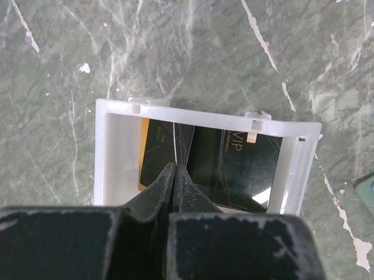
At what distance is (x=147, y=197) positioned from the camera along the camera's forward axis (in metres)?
0.089

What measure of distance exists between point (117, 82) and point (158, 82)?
4.8cm

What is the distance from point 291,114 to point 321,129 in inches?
1.26

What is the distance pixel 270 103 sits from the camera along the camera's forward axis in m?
0.225

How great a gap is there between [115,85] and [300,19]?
196 mm

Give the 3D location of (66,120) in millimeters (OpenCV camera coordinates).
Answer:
(-148, -25, 281)

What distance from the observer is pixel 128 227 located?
40 millimetres

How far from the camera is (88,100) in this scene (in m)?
0.268

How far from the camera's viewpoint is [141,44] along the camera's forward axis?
9.51 inches

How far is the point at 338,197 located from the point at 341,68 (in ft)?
0.414

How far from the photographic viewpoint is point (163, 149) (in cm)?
23.7

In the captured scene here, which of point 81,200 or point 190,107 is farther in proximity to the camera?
point 81,200

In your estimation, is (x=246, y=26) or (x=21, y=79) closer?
(x=246, y=26)

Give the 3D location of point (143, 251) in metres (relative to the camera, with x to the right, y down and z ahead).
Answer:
(-0.010, 0.026, 0.054)

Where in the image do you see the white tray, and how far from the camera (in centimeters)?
(105, 151), 18.7 centimeters

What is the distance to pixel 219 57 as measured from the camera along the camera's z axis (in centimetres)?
22.7

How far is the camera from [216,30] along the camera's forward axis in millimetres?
223

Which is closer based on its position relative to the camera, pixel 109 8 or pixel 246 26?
pixel 246 26
